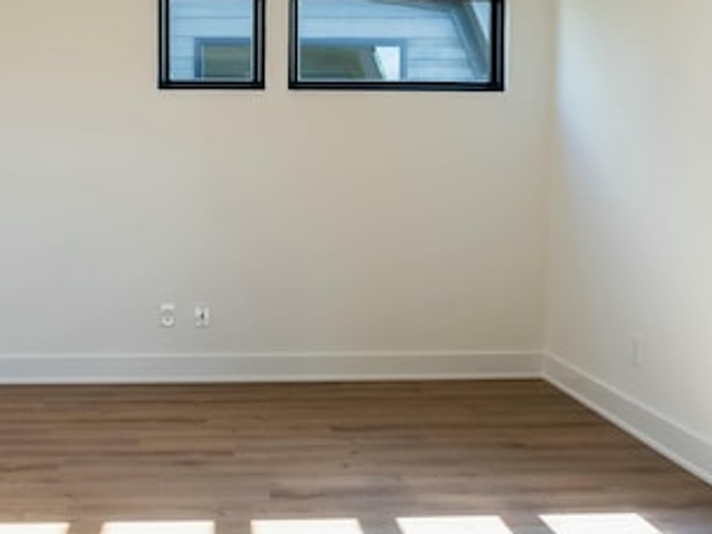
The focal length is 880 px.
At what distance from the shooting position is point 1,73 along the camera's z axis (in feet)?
15.3

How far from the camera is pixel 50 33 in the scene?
4.69 metres

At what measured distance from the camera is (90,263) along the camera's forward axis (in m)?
4.86

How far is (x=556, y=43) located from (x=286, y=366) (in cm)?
244

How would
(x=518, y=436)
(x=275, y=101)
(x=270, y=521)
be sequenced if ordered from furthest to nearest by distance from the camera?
(x=275, y=101) → (x=518, y=436) → (x=270, y=521)

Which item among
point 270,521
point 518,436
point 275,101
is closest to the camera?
point 270,521

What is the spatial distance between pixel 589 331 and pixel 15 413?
2.99 metres

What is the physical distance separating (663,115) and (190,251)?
2.54m

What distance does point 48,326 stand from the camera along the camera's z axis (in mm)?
4859

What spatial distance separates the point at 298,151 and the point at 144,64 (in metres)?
1.01

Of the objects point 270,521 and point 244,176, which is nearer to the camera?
point 270,521

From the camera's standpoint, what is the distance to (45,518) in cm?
299

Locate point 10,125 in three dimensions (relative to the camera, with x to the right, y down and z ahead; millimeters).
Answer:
(-1942, -796, 4712)

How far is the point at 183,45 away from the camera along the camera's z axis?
4867 millimetres

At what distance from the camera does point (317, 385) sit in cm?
503

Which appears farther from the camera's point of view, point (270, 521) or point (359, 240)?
point (359, 240)

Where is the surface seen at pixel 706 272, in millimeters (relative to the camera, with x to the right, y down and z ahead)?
(1370, 17, 3675)

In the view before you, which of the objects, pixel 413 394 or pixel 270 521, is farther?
pixel 413 394

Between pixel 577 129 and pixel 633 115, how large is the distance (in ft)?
2.24

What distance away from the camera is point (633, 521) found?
3224 mm

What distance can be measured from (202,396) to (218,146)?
1408 mm

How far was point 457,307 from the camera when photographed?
5291mm

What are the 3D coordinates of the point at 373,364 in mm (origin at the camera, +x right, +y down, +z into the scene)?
(89, 565, 5218)
